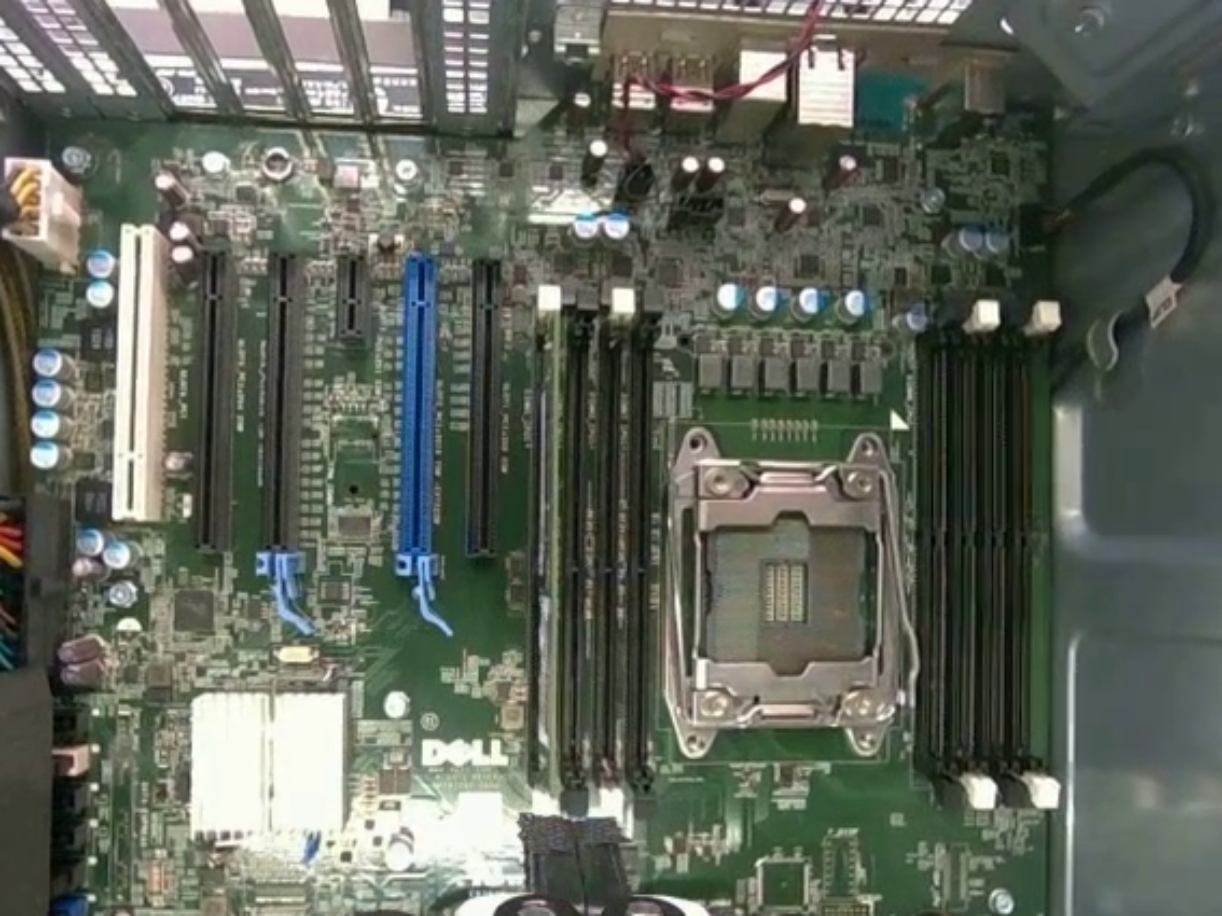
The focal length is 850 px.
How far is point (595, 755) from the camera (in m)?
0.27
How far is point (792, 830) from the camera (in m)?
0.27
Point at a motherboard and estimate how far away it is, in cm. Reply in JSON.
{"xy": [539, 473], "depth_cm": 26.9}
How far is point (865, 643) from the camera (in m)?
0.27
